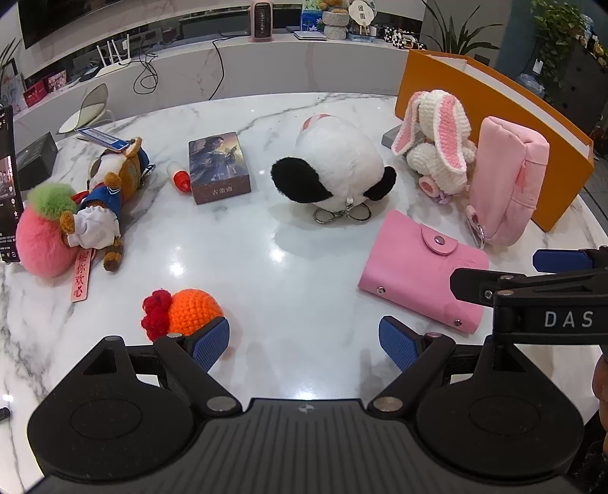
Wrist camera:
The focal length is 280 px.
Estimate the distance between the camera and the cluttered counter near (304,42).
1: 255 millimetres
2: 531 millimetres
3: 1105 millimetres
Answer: 3
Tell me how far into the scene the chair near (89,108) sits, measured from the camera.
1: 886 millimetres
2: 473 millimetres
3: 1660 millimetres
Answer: 1
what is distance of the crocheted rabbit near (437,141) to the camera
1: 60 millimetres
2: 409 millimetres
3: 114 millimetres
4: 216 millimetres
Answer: 4
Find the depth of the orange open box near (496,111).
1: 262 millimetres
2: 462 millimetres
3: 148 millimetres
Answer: 1
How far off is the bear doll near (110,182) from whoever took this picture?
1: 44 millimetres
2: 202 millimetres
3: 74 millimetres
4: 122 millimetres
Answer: 2
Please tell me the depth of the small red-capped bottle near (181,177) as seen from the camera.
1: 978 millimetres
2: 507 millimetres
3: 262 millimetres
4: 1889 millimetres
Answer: 3
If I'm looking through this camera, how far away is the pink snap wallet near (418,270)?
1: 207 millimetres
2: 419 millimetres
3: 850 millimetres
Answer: 1
